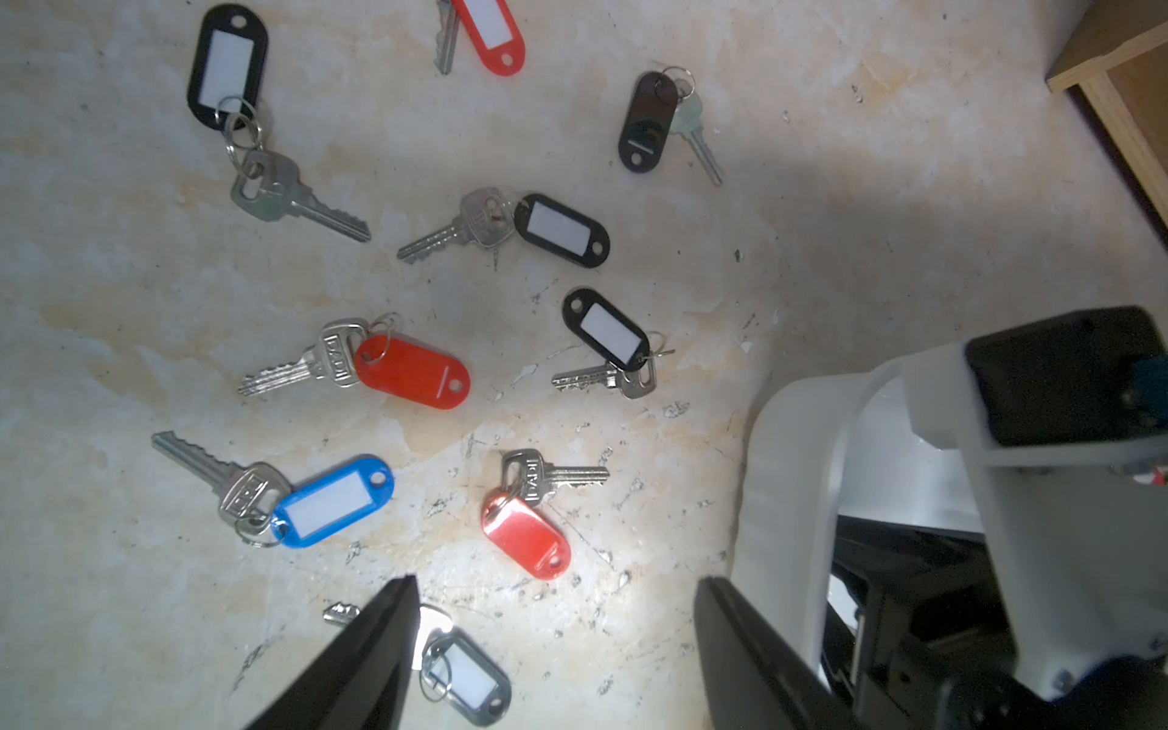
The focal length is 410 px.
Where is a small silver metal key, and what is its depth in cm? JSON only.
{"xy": [281, 199], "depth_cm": 16.8}
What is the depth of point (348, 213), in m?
0.174
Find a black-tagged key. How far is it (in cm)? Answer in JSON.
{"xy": [549, 224], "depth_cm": 19.3}
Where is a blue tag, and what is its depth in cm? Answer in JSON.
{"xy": [350, 493], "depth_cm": 17.1}
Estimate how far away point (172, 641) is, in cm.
15.8
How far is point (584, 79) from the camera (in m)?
0.200
